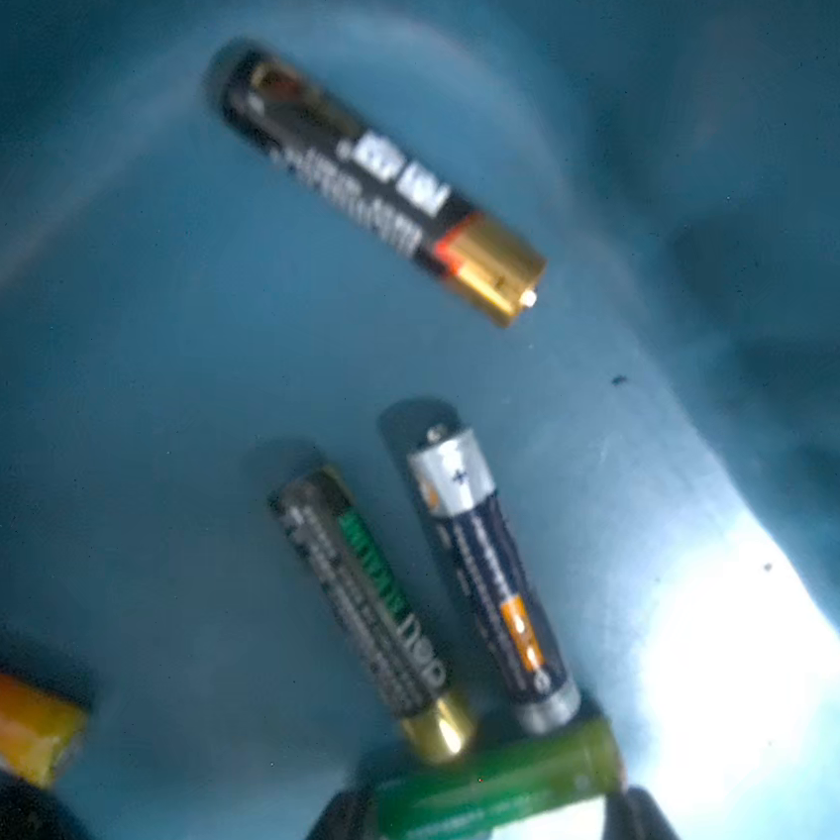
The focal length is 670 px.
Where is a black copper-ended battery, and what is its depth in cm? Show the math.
Position in the image: (377, 184)
Opposite edges: (348, 217), (400, 148)
Apparent size = √((400 − 348)² + (217 − 148)²) = 86 px
Real size ≈ 1.1 cm
Depth = focal length × real size / apparent size = 670 × 1.1 / 86 = 8.6 cm
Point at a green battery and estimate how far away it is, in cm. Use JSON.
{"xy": [556, 771], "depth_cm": 9.5}
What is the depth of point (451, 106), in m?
0.088
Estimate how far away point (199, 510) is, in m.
0.095
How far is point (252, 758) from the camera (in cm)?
10.2
